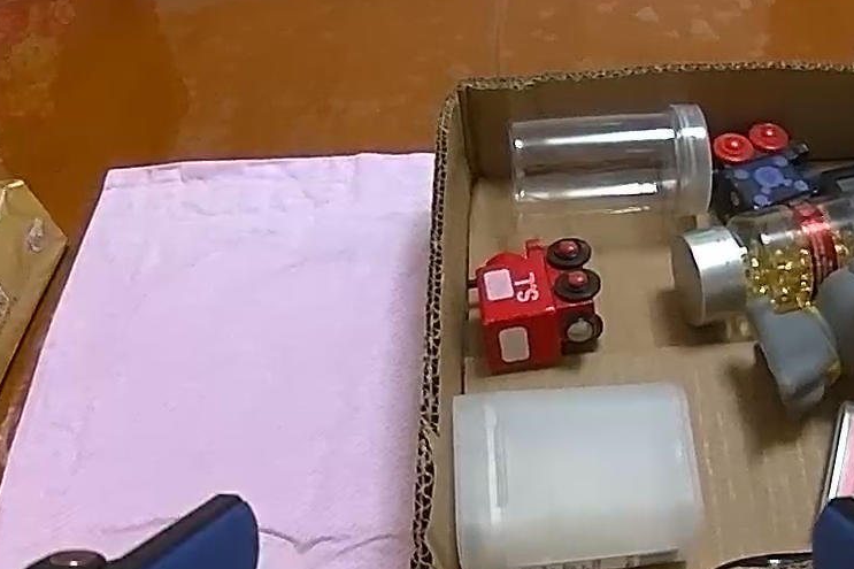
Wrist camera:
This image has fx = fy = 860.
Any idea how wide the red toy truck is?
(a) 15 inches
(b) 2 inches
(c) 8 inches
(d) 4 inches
(b) 2 inches
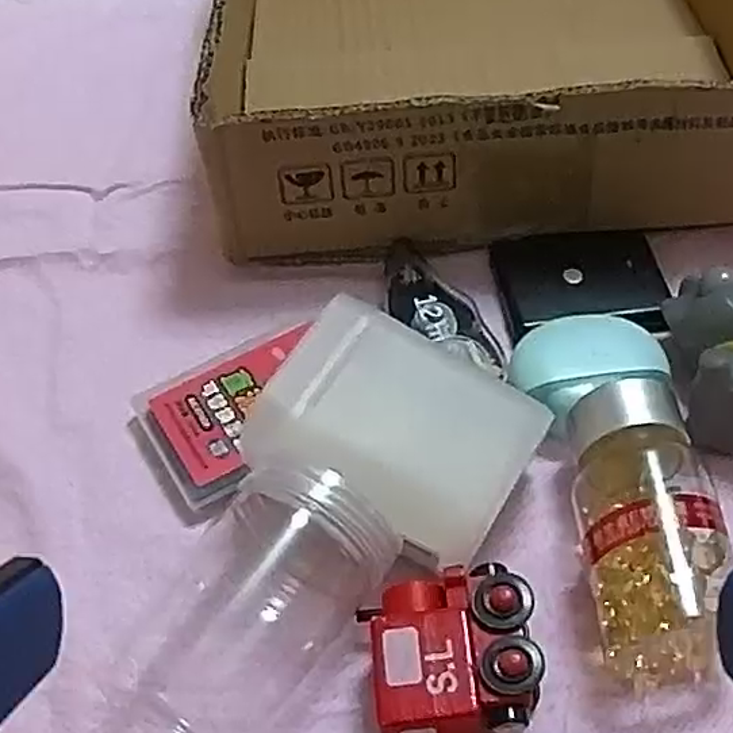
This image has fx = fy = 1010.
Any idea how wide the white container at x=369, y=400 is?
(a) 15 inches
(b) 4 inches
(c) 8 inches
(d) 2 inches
(d) 2 inches
